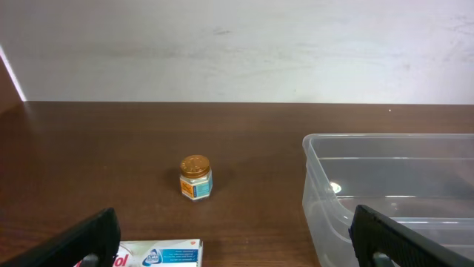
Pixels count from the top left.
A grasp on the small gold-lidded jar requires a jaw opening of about 43 mm.
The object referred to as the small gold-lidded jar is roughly 61 mm long.
